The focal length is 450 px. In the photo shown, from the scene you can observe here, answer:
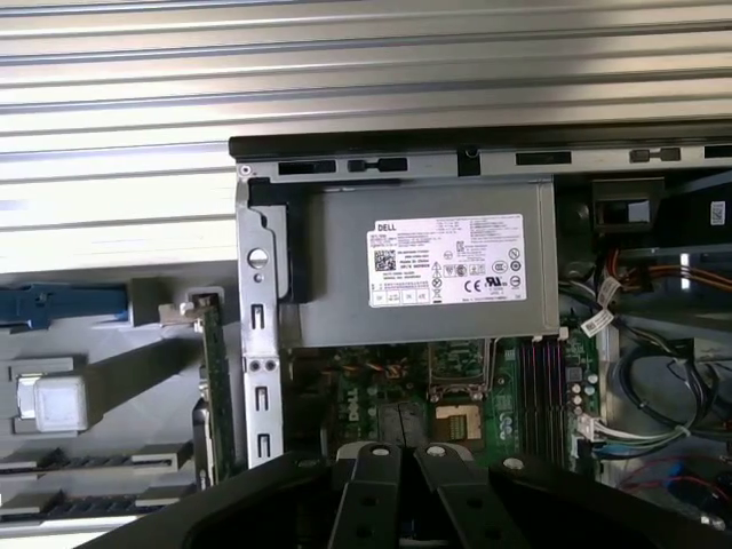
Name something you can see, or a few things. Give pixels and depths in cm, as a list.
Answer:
- ram (212, 383): 30.2 cm

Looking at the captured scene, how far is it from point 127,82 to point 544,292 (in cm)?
36.7

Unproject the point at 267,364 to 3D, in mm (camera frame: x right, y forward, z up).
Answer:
(-46, 207, -39)

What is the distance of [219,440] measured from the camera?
1.009 ft

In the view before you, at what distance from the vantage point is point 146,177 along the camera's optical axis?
0.375 metres

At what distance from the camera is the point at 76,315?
281 millimetres

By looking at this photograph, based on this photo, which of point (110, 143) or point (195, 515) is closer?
point (195, 515)

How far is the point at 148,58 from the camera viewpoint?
37.3 cm

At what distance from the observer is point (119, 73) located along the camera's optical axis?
373mm

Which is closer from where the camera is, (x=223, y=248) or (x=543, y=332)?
(x=543, y=332)

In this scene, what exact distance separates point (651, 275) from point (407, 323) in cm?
24.0

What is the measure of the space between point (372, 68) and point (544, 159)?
215mm

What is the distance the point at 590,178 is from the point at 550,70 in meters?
0.199

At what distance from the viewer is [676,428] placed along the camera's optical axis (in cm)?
31.9

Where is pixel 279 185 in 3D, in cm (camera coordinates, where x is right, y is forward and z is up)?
(-4.0, 21.0, 4.3)

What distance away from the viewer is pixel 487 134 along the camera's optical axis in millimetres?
210

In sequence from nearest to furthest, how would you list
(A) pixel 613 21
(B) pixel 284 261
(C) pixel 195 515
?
(C) pixel 195 515, (B) pixel 284 261, (A) pixel 613 21

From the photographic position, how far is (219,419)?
310mm
